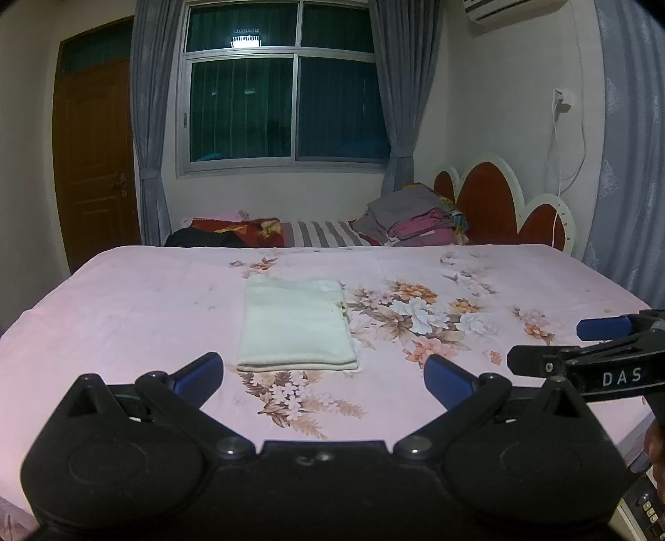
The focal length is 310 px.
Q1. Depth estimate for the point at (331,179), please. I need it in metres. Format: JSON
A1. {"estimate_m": 2.24}

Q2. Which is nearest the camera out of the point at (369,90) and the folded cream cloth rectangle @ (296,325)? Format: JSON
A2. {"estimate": "folded cream cloth rectangle @ (296,325)"}

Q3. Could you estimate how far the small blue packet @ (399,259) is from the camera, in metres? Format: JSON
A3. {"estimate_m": null}

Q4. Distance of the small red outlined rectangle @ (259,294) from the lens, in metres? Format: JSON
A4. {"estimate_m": null}

